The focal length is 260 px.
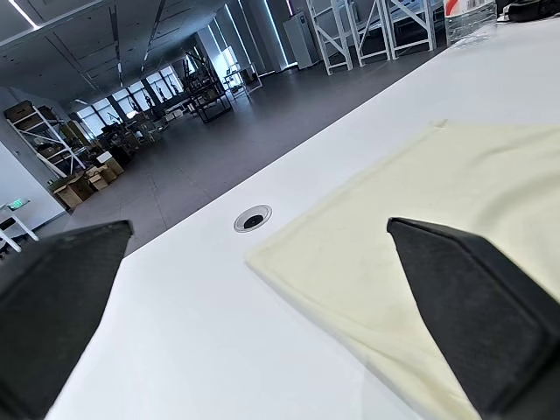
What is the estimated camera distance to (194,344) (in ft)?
0.868

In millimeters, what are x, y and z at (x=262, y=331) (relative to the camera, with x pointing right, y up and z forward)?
(-15, -100, 242)

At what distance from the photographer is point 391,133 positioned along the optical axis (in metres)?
0.484

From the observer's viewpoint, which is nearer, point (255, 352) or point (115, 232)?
point (115, 232)

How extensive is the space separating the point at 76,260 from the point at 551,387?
0.100 metres

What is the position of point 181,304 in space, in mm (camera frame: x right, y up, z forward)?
(-122, -103, 332)

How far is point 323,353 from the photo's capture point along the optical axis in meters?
0.200

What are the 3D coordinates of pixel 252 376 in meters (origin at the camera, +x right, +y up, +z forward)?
(-0.021, -0.122, 0.209)

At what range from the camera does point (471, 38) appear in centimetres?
64.5

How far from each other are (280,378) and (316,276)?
0.338 ft

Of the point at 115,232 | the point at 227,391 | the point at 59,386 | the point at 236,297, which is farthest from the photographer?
the point at 236,297

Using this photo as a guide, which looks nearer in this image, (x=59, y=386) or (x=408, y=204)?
(x=59, y=386)

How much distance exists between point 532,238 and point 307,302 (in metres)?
0.185

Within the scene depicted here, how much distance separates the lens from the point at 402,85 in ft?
2.356

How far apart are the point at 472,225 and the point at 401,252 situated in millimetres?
199

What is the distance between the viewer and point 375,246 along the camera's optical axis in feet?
0.890

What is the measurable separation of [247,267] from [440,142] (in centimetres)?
33.8

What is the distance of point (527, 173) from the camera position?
0.263 metres

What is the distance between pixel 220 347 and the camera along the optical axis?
0.246 metres

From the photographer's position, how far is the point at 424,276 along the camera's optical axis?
78 millimetres

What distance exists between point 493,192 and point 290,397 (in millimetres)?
266

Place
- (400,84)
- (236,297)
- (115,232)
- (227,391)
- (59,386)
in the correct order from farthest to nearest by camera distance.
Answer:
(400,84) → (236,297) → (227,391) → (115,232) → (59,386)

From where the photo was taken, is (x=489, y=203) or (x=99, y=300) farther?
(x=489, y=203)
